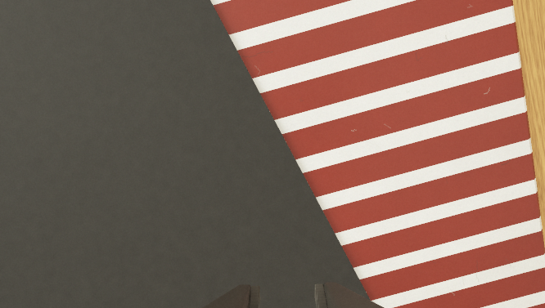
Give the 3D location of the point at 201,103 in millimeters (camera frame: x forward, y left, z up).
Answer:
(222, 34, 24)

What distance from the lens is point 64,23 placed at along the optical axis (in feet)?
0.693

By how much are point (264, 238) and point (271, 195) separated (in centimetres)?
2.4

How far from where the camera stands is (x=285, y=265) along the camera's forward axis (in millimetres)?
243

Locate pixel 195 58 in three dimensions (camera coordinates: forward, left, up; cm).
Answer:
(21.7, 3.6, 4.5)

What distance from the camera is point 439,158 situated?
235mm

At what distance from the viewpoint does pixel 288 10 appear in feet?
0.708

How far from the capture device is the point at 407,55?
22.3 cm

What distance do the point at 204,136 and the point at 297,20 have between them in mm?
71

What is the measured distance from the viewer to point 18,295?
9.50 inches

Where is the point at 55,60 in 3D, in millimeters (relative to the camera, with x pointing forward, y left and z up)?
(215, 101, 44)

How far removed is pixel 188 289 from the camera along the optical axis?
0.244 m

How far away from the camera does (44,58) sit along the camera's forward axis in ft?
0.703

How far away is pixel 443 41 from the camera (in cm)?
22.2
